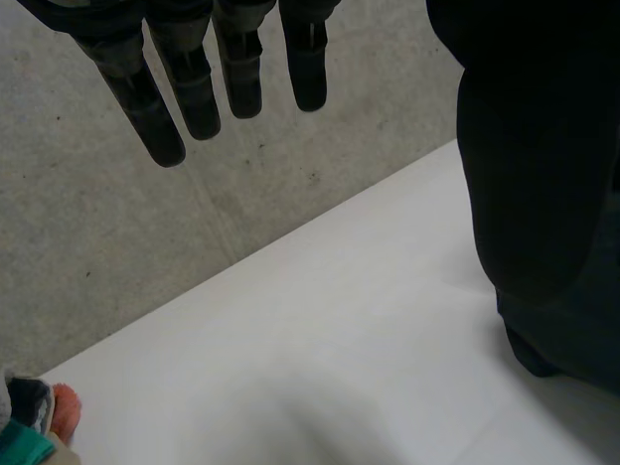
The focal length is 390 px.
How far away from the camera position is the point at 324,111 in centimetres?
77.0

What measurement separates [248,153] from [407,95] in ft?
1.331

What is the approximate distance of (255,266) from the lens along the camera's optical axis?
62.8 centimetres

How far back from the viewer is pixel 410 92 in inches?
34.44

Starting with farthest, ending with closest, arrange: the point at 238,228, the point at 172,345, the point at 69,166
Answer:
the point at 238,228, the point at 69,166, the point at 172,345

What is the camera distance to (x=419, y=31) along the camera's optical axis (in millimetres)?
877

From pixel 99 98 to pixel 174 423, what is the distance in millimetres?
488

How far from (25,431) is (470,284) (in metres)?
0.355

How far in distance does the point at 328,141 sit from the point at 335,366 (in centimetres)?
55.6

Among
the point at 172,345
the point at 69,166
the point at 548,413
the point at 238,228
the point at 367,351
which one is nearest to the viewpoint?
the point at 548,413

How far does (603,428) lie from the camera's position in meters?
0.203

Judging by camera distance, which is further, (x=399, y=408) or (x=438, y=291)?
(x=438, y=291)

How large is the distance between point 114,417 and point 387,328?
0.263 m

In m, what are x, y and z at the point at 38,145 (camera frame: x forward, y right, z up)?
(0.548, -0.381, 0.122)

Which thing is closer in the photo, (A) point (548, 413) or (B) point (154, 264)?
(A) point (548, 413)

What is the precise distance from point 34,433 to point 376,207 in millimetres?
526

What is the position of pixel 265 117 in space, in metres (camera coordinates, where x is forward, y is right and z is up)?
(0.711, -0.080, 0.208)

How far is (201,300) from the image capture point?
22.79 inches

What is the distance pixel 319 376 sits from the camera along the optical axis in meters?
0.298

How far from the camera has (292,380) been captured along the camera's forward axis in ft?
1.004

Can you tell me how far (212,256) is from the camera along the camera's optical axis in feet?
2.227

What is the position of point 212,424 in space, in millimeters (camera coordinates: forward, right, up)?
(295, -75, -147)

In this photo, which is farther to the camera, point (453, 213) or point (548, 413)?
point (453, 213)
